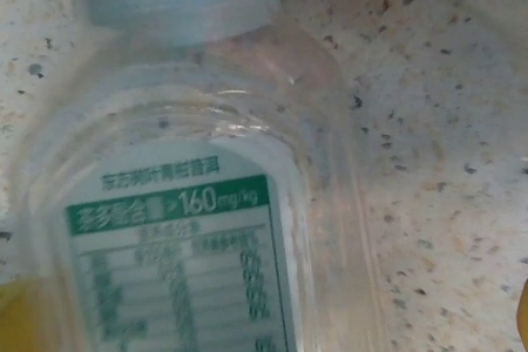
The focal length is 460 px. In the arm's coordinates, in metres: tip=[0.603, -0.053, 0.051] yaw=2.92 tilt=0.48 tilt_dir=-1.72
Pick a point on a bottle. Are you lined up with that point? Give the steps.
Bottle: at (188, 202)
Going straight down, the gripper lands at: (289, 300)
Gap right in the image ≈ -0.013 m
Gap up in the image ≈ 0.024 m
Image right, in the arm's axes = (cos(yaw), sin(yaw)) = (cos(2.92), sin(2.92)) = (-0.976, 0.220)
Image up, in the arm's axes = (-sin(yaw), cos(yaw)) = (-0.220, -0.976)
Move = gap right × image right + gap up × image up = -0.013 × (-0.976, 0.220) + 0.024 × (-0.220, -0.976) = (0.007, -0.026) m
New position = tip + move = (0.603, -0.053) + (0.007, -0.026) = (0.610, -0.079) m
Length of the move = √(0.007² + (-0.026)²) = 0.027 m
Lined up (within 0.02 m)? 0.027 ≥ 0.02, so no
